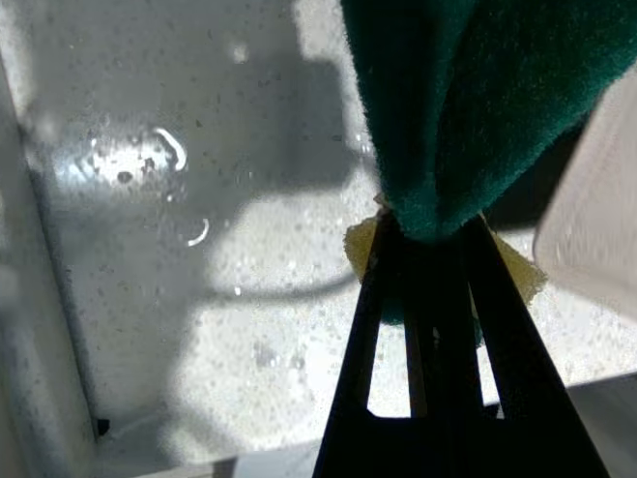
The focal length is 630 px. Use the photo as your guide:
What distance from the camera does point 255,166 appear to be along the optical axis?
11.94 inches

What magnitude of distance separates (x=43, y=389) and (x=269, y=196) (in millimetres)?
128

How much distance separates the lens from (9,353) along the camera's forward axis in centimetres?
26.1

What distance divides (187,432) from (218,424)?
0.016 metres

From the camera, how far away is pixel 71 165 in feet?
0.961

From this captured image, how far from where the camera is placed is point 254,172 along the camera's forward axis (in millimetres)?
304

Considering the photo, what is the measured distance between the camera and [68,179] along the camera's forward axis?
0.294 meters

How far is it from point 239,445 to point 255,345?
0.057 meters

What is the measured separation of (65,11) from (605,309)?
0.307m

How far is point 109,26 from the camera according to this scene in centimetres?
28.4

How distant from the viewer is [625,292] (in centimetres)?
33.8

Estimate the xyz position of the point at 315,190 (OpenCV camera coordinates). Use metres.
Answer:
(-0.001, -0.024, 0.308)

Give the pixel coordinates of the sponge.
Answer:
[489, 40]

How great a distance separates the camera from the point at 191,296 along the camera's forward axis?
0.313 m

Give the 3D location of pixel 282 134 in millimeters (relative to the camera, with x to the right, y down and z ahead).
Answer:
(-16, -49, 302)
